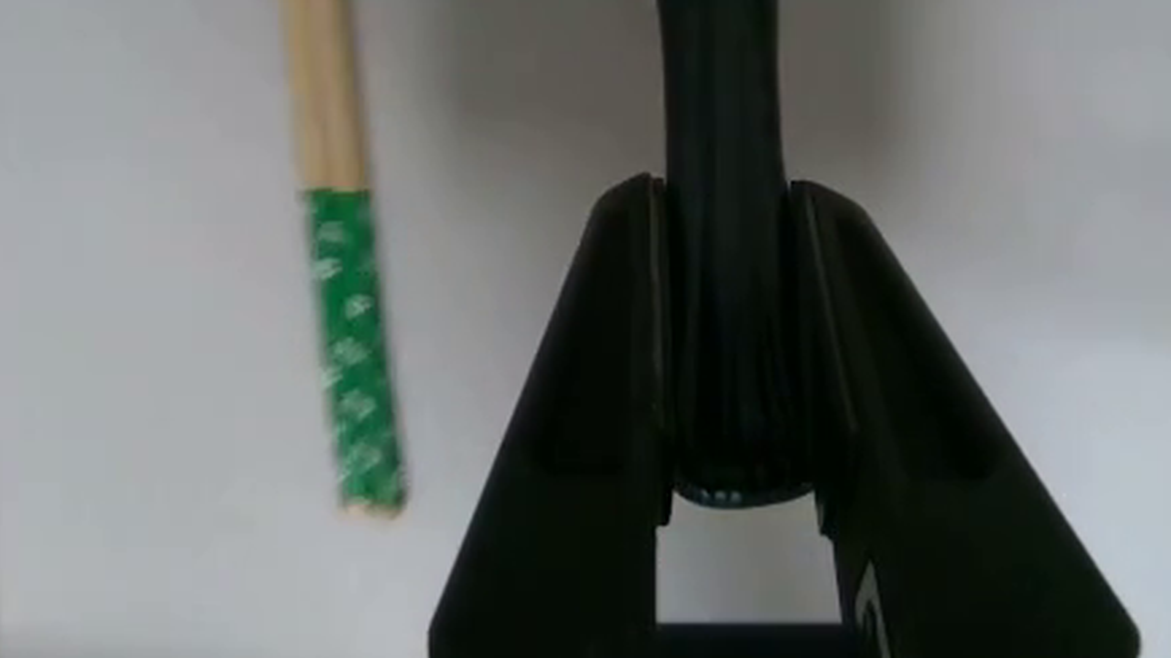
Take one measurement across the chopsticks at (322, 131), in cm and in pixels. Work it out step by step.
Actual size: about 1.5 cm
Edge pixels: (296, 135), (363, 127)
Size in the image = sqrt((363 - 296)^2 + (135 - 127)^2) = 67 px
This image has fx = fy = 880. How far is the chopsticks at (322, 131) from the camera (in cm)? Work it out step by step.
Distance from the camera = focal length * actual size / size in the image = 880 * 1.5 / 67 = 19.7 cm
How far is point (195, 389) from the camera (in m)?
0.206
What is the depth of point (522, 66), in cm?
19.4
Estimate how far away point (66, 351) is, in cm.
20.5
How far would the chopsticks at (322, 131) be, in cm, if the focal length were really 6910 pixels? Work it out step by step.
Distance from the camera = focal length * actual size / size in the image = 6910 * 1.5 / 67 = 154.7 cm
